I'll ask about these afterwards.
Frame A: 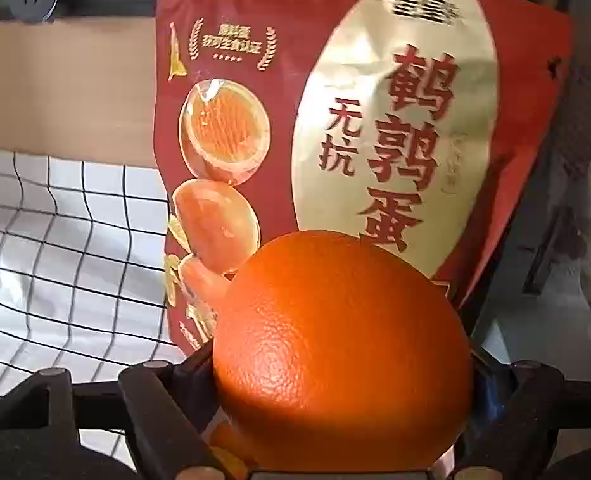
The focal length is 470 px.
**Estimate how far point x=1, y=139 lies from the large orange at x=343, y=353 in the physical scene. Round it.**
Approximately 50 centimeters.

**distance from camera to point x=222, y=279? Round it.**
Depth: 35 centimeters.

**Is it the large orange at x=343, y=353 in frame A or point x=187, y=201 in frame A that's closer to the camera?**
Closer: the large orange at x=343, y=353 in frame A

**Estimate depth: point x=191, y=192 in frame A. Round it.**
I'd say 34 centimeters.

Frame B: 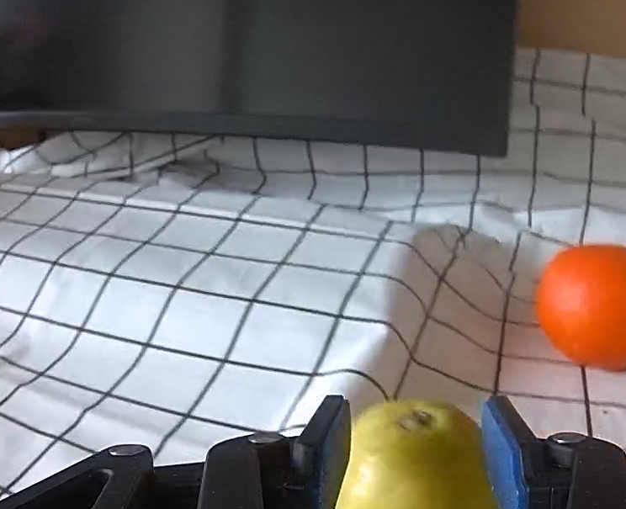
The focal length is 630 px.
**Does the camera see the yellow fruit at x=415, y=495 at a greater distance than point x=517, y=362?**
No.

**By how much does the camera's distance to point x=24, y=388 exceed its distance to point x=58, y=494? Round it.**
Just about 22 centimeters.

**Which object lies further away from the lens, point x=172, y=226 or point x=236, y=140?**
Point x=236, y=140, I'd say.

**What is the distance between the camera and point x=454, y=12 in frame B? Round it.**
Looks like 40 centimeters.

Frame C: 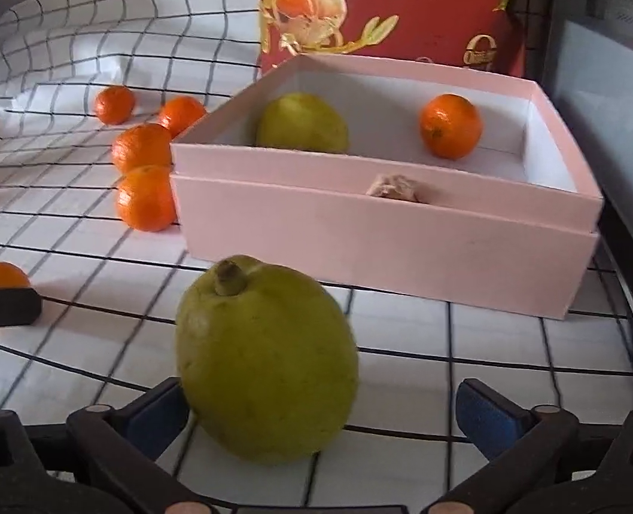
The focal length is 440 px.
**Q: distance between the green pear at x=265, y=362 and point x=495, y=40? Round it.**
Around 32 centimeters, point to point.

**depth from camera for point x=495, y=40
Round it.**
30 centimeters from the camera.

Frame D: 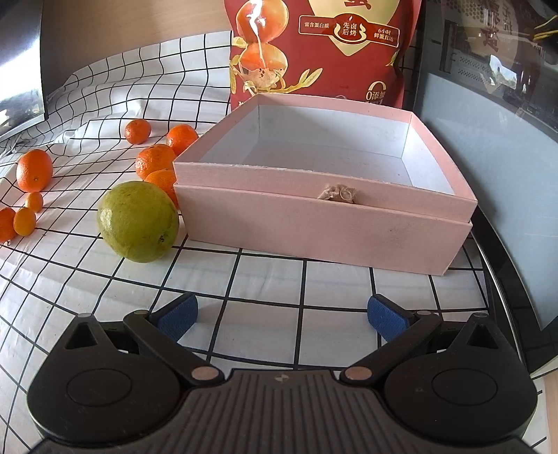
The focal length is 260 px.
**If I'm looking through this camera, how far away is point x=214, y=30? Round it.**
33 centimeters.

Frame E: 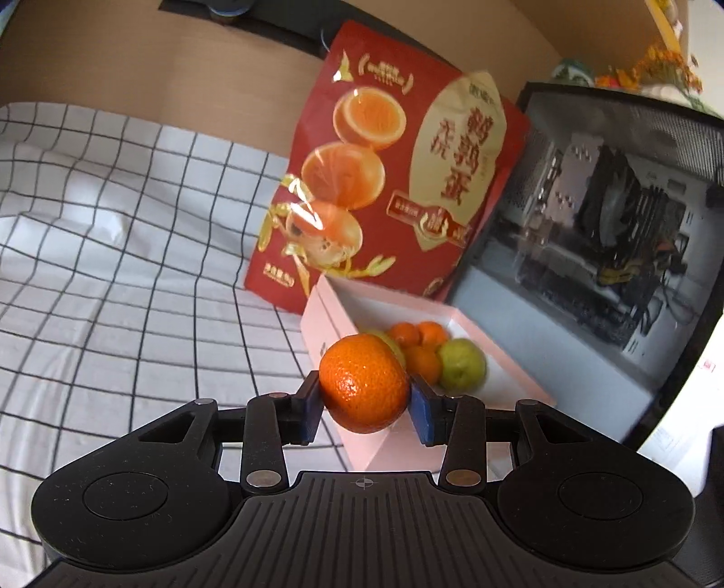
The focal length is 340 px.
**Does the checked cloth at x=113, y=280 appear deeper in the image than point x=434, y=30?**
No.

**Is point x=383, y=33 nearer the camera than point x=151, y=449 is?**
No.

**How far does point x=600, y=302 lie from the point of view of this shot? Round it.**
36 centimeters.

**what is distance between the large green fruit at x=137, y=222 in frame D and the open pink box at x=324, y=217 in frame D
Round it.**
roughly 12 centimeters

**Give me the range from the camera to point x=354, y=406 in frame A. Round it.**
Estimated at 9 centimeters.

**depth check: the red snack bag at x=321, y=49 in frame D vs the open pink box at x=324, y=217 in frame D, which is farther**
The red snack bag, I'd say.

